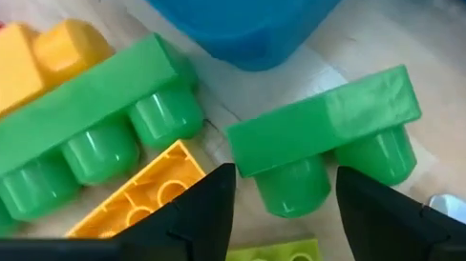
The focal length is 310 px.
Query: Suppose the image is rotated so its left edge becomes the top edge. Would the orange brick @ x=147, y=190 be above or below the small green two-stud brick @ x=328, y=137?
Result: Above
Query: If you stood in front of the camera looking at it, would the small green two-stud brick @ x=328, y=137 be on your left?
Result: Yes
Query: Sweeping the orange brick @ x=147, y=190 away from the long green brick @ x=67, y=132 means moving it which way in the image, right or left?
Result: Right
